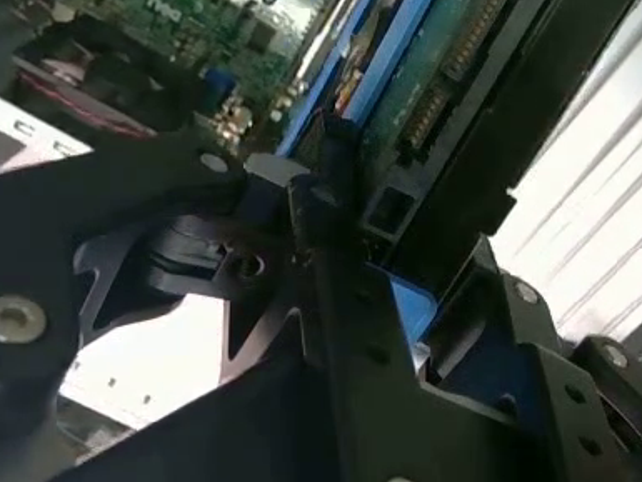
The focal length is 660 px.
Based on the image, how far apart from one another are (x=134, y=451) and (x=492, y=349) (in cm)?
7.1

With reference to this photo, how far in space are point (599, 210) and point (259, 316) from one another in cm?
47.7

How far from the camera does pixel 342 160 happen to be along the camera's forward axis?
0.137m

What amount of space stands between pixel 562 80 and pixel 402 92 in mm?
33

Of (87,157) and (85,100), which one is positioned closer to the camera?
(87,157)

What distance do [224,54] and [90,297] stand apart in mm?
407

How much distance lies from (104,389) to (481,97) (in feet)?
2.188

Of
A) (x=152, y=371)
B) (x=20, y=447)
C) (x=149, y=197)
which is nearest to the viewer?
(x=20, y=447)

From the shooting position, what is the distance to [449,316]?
0.129m

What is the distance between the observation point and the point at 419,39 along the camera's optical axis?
0.140m

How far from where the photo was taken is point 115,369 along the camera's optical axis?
687 mm

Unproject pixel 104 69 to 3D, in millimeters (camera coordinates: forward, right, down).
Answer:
(384, -125, -100)

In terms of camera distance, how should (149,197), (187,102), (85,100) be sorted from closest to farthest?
(149,197) → (85,100) → (187,102)

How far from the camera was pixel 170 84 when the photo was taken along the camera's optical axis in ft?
1.352

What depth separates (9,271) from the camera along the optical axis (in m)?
0.074

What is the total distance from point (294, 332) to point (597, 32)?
7.1 cm

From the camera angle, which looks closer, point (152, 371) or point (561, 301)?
point (561, 301)

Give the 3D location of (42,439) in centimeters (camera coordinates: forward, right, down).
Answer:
(7.0, -2.9, 2.0)

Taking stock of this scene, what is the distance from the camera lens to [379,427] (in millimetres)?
71

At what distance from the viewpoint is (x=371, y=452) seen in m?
0.067

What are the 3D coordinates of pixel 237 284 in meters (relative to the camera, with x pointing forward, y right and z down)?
(0.115, -0.014, 0.007)

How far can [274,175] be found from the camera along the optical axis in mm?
123

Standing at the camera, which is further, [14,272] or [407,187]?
[407,187]
